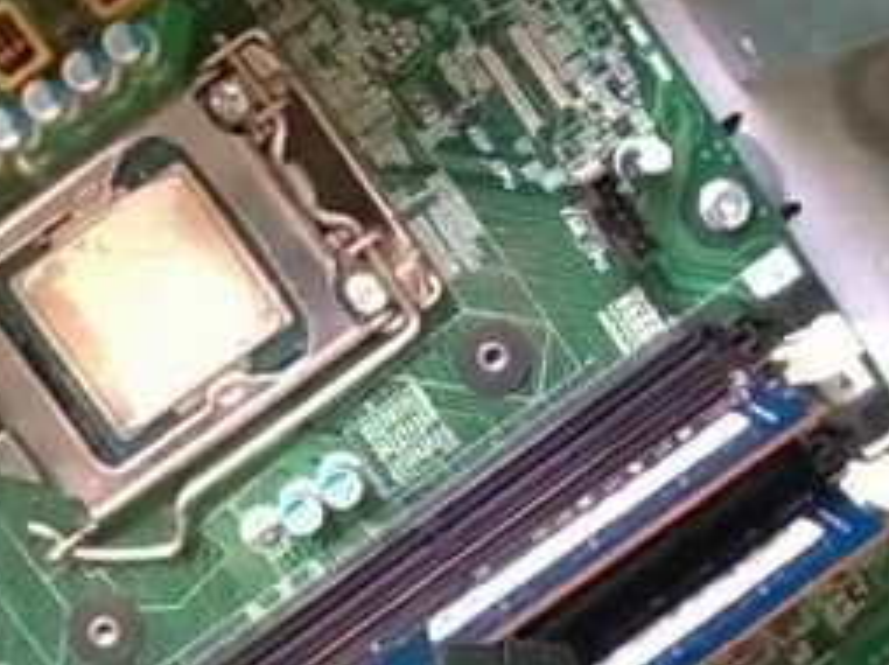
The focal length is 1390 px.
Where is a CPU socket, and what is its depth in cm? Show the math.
Position in the image: (218, 278)
Edges: (69, 176), (274, 441)
Size in pixels = sqrt((274 - 69)^2 + (441 - 176)^2) = 335 px
Real size: about 5.1 cm
Depth = focal length * real size / size in pixels = 1390 * 5.1 / 335 = 21.2 cm
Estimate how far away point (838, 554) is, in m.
0.192
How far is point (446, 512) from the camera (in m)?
0.214
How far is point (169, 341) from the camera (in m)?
0.211
